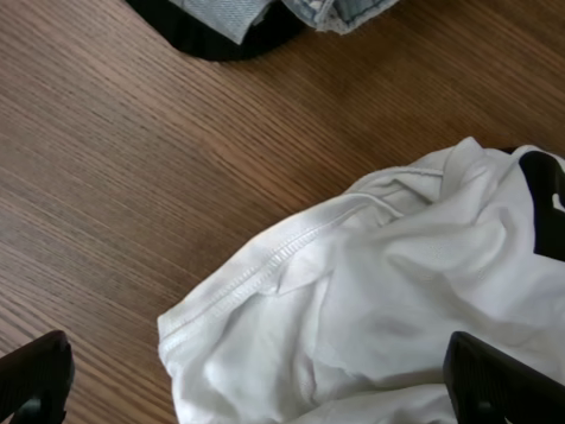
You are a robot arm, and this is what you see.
Prompt: Robot self-check: advance 90 mm in gripper direction; still short of the white cloth at <304, 337>?
A) No
B) Yes
Response: A) No

Prompt: What's the sideways correction so the jaws line up with the white cloth at <304, 337>?
A) 22 mm left
B) 22 mm right
Response: B) 22 mm right

